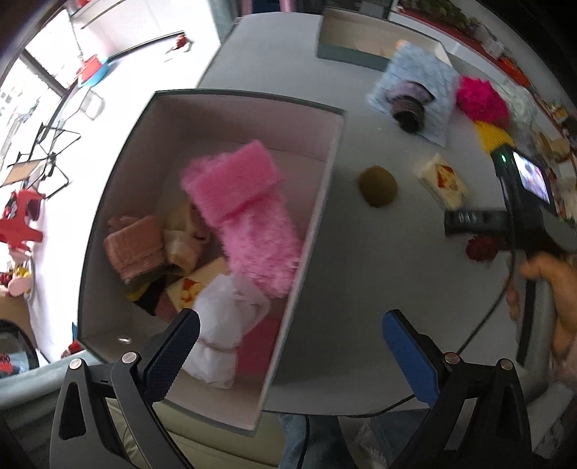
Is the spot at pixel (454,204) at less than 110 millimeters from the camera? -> No
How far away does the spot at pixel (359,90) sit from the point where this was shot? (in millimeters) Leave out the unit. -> 257
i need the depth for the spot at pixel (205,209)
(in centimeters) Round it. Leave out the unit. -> 15
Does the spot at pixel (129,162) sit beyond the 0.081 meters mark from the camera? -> Yes
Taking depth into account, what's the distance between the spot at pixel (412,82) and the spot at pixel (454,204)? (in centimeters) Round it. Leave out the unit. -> 17
